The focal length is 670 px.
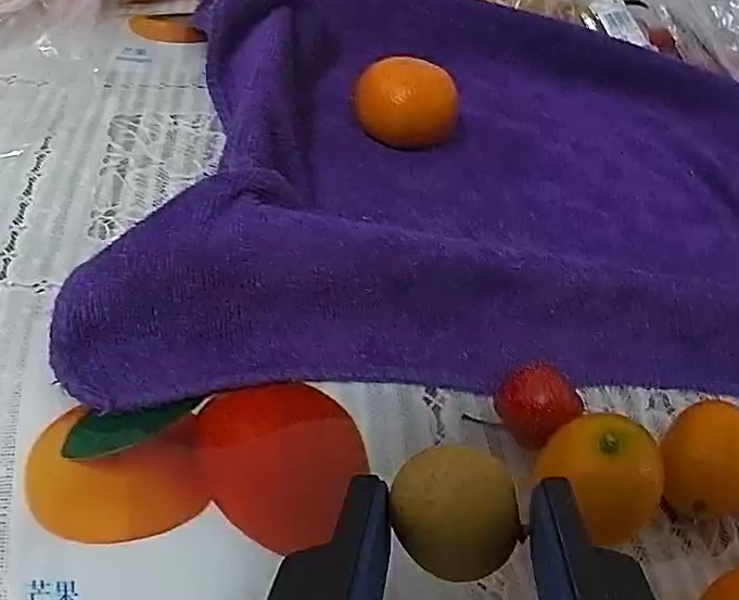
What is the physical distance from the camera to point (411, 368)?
0.584 feet

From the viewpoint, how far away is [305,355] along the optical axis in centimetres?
17.0

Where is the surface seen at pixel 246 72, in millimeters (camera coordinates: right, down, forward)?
(-46, -83, 231)

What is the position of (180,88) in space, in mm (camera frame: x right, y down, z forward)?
(-83, -90, 268)

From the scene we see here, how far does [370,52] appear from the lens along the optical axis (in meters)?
0.311

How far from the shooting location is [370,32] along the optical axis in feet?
1.026

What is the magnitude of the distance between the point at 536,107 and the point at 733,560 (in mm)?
231

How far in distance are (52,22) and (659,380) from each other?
0.290m

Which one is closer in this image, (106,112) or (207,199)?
(207,199)

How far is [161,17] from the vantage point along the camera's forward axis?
311 millimetres

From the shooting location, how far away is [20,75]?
0.831ft

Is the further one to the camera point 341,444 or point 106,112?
point 106,112

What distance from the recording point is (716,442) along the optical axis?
15.6cm

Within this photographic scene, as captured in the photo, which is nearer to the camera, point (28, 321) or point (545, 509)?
point (545, 509)

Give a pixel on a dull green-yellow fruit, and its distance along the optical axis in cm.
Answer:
(456, 513), 11.1 cm

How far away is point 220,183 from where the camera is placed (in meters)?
0.162

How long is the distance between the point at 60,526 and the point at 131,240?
70 millimetres

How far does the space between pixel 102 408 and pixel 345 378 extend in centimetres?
6.4
